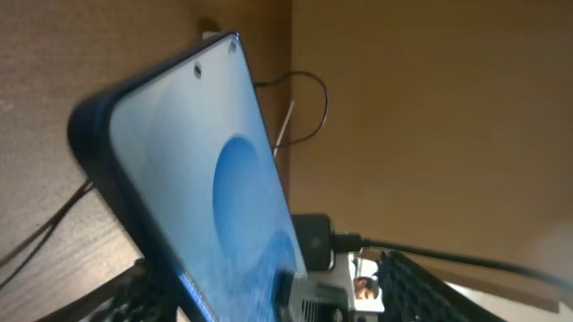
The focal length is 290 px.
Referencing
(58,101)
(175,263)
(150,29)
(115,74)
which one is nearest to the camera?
(175,263)

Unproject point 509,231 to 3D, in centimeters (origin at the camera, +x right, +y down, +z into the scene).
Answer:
(57.6, 18.0, 74.3)

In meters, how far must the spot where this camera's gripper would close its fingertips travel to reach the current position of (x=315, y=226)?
0.135

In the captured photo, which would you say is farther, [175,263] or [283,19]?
[283,19]

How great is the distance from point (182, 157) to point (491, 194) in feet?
2.816

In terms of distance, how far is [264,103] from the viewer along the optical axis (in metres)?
0.673

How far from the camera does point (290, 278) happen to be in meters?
0.131

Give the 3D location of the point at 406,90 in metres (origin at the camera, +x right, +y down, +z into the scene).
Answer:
(0.294, -0.176, 0.717)

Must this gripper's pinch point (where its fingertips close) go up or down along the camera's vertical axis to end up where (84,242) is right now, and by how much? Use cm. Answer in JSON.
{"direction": "down", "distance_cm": 5.1}

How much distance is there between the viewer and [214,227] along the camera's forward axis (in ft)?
0.251

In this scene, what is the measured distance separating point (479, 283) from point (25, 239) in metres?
1.015

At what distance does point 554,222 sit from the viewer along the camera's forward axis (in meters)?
0.701

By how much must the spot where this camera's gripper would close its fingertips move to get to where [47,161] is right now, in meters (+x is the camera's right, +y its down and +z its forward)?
(-0.212, -0.034, 0.160)

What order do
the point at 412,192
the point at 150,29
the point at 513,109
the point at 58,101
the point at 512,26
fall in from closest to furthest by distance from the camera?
the point at 58,101 < the point at 150,29 < the point at 512,26 < the point at 513,109 < the point at 412,192

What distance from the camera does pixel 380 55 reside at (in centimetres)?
71.2

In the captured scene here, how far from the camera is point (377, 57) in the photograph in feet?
2.353

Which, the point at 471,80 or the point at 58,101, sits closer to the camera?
the point at 58,101

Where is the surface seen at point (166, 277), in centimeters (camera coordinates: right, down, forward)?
(-2.7, 2.6, 6.5)

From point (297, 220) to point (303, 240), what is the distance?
0.052 ft

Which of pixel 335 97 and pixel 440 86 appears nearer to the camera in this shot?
pixel 440 86

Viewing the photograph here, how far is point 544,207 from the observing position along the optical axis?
2.286 ft

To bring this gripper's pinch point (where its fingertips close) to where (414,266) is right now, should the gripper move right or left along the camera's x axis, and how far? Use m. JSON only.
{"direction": "right", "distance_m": 0.040}

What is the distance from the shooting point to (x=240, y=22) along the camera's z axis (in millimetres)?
527

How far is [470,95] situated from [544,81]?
13.7 centimetres

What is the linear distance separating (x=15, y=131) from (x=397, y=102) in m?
0.717

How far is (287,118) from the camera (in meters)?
0.828

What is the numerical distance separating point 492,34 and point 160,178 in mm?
783
